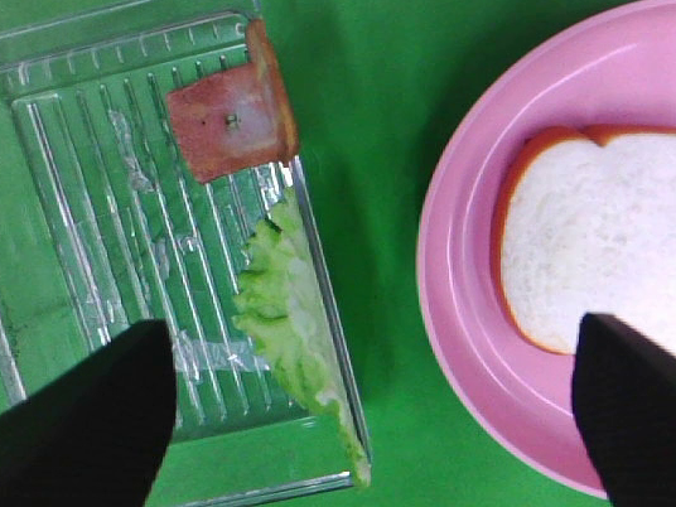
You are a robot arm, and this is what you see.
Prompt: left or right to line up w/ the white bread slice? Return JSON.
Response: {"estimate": "right"}

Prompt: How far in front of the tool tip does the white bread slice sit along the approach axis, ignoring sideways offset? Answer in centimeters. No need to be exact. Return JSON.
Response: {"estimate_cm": 12}

